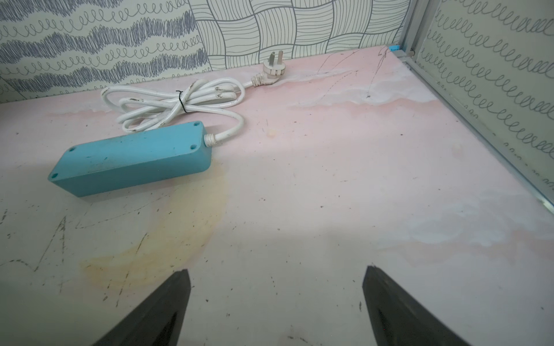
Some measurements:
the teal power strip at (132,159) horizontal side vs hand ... left
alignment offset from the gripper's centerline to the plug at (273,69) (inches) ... left: 0.2, up: 3.2
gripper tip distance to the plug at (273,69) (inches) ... 10.7
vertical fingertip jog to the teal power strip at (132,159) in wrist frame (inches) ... up: 0.3
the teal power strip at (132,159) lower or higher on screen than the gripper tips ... higher
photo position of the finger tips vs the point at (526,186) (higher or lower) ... lower
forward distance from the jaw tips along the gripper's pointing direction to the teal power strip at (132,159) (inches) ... 4.7
